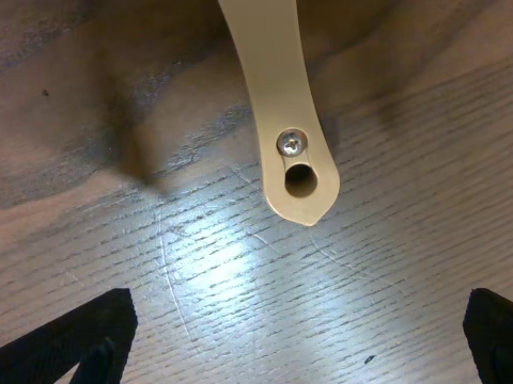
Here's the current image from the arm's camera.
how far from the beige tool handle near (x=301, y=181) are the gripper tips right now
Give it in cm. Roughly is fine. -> 4 centimeters
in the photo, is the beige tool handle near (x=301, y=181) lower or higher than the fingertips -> higher
